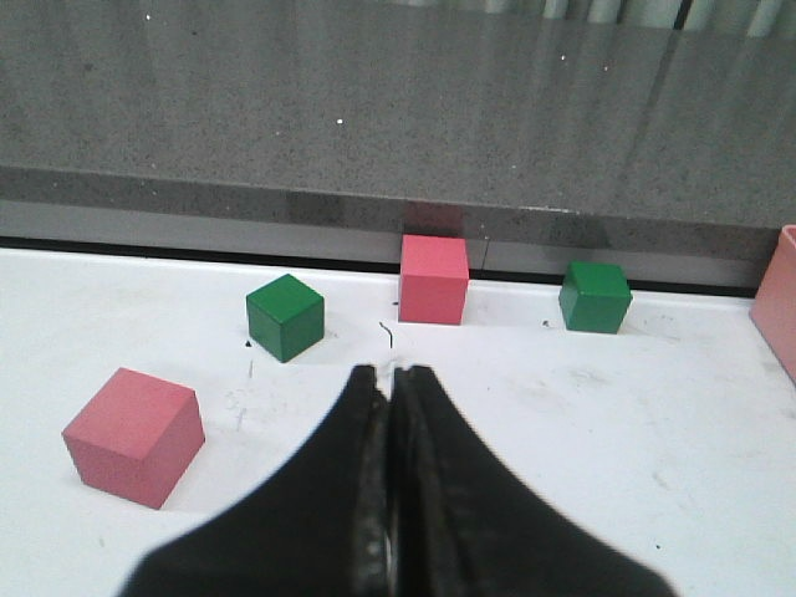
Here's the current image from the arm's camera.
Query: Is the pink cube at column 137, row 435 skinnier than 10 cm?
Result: yes
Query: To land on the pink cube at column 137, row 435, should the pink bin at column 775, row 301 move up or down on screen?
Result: down
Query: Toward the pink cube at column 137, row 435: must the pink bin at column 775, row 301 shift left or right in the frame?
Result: left
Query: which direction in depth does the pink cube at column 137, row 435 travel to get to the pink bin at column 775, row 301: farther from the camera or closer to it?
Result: farther
